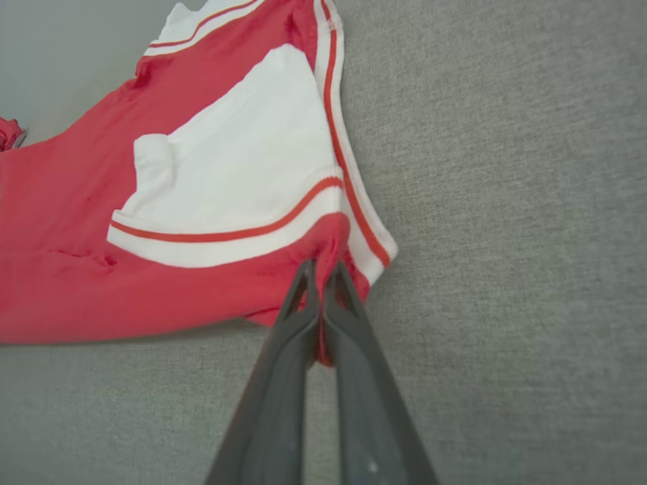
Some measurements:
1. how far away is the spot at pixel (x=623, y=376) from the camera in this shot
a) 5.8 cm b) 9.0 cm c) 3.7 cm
b) 9.0 cm
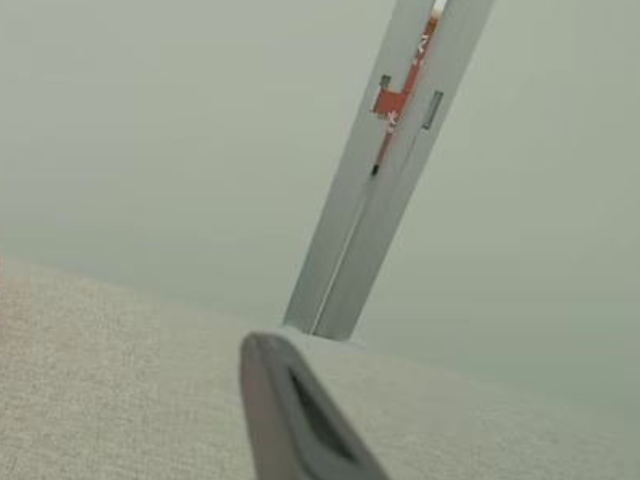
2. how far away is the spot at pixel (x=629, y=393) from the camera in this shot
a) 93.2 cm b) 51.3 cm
a) 93.2 cm
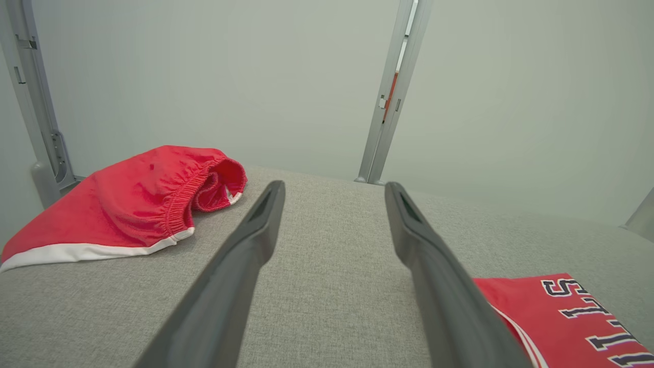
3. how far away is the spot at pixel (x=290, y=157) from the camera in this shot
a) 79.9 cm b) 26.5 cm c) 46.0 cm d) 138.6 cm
a) 79.9 cm
